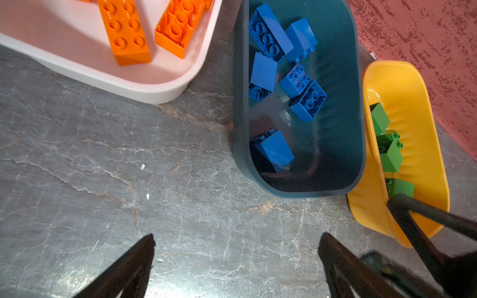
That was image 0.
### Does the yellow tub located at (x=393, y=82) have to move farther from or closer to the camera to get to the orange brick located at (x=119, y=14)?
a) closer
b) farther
a)

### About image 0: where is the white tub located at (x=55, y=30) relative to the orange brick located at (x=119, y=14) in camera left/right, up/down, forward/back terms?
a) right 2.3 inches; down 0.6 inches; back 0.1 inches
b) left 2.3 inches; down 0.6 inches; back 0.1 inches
b)

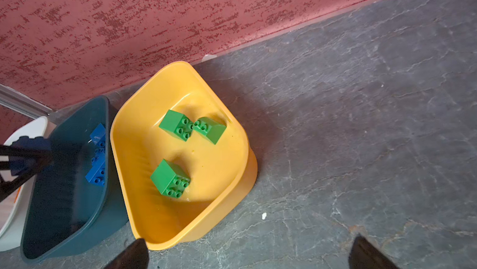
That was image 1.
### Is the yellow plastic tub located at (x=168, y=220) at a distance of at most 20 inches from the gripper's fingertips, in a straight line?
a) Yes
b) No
a)

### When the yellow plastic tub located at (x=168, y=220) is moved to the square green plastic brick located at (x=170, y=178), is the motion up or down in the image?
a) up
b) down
a)

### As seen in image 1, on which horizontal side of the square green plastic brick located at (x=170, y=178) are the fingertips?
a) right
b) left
a)

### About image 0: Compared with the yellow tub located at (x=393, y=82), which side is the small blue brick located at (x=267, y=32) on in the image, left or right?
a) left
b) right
a)

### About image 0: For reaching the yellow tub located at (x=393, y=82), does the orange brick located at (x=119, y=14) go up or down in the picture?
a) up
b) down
b)

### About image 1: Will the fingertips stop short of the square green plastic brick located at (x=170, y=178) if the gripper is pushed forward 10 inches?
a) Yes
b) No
b)

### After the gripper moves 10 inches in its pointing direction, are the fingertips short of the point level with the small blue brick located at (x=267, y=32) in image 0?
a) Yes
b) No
b)

